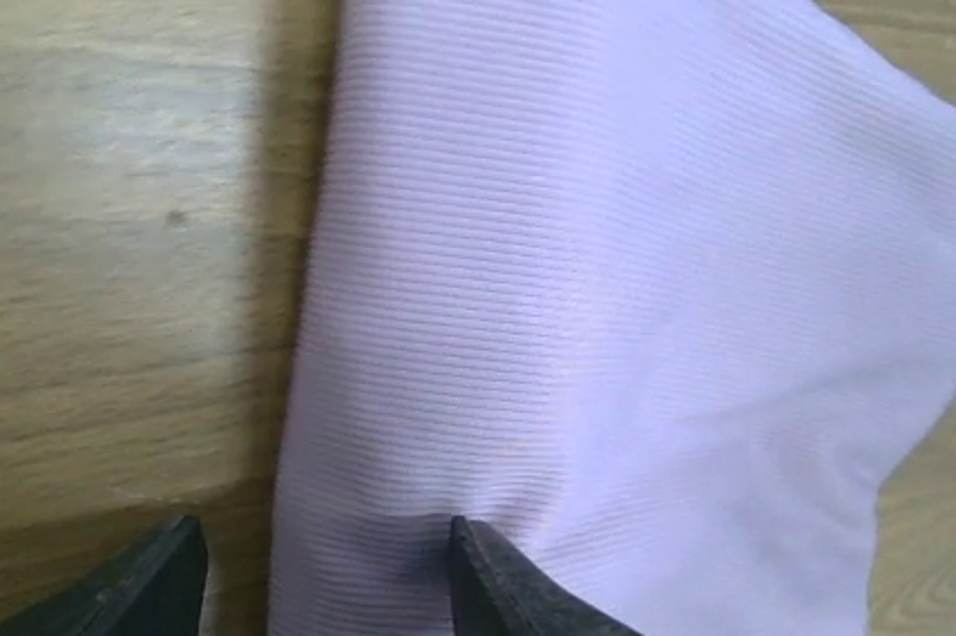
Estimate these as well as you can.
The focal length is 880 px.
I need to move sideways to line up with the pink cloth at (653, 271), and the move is 0.063 m to the right.
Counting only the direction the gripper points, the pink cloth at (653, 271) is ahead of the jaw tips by 0.049 m.
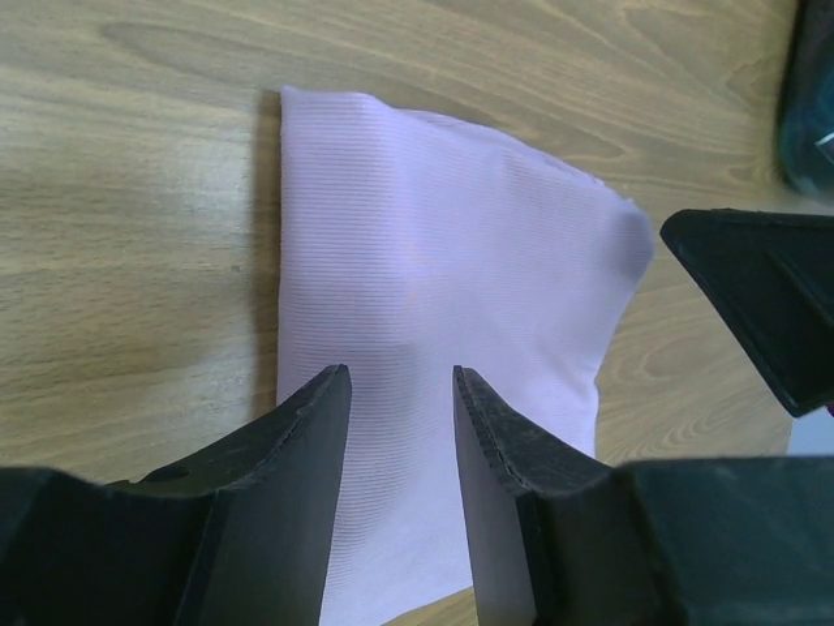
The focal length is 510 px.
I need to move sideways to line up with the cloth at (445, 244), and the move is 0.015 m to the right.
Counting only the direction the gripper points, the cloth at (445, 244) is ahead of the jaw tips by 0.065 m.
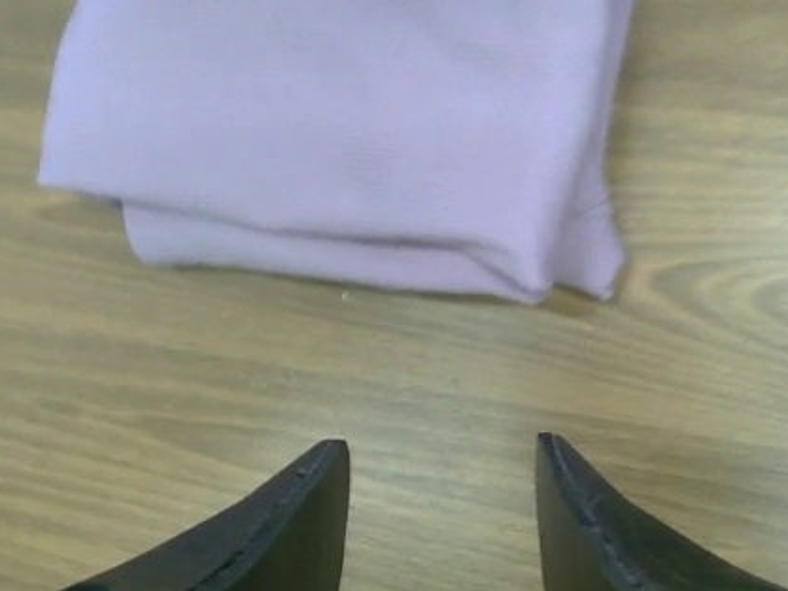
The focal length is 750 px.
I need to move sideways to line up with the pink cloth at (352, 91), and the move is 0.027 m to the left.
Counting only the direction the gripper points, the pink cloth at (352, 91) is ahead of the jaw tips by 0.117 m.
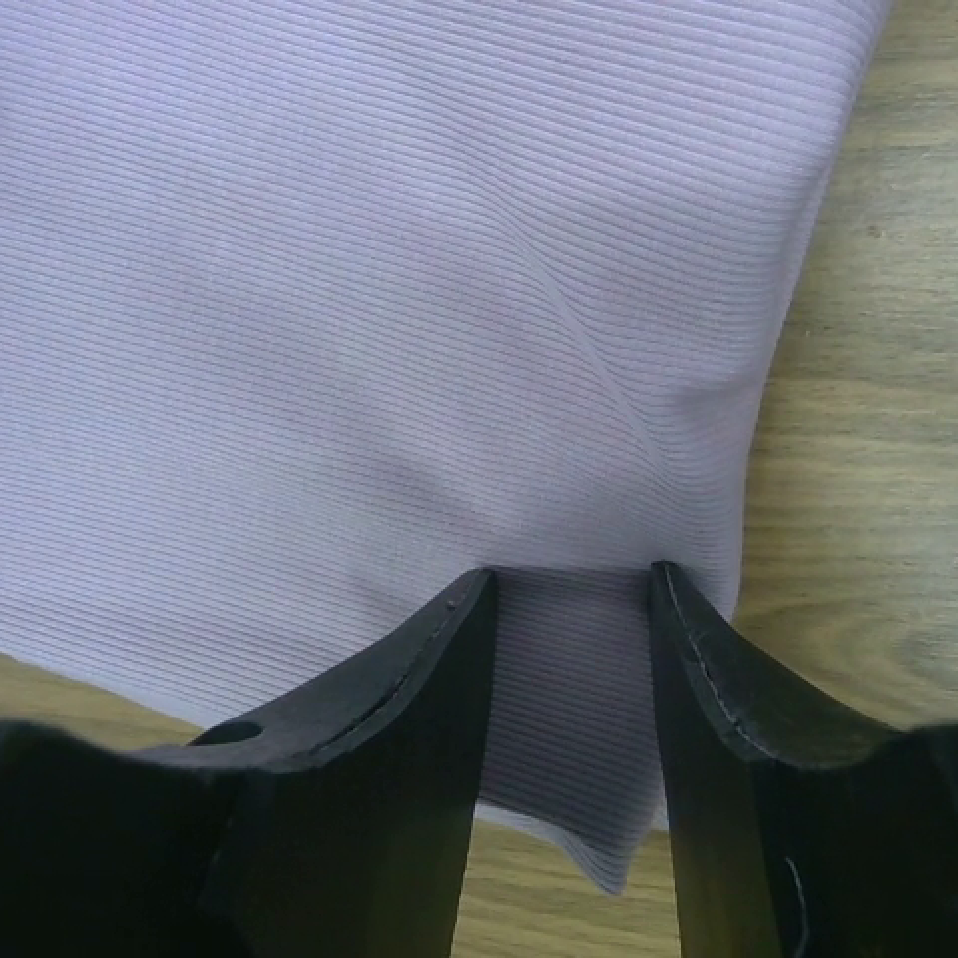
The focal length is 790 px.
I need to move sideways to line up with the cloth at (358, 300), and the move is 0.038 m to the left.
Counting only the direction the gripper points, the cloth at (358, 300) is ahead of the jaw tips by 0.035 m.
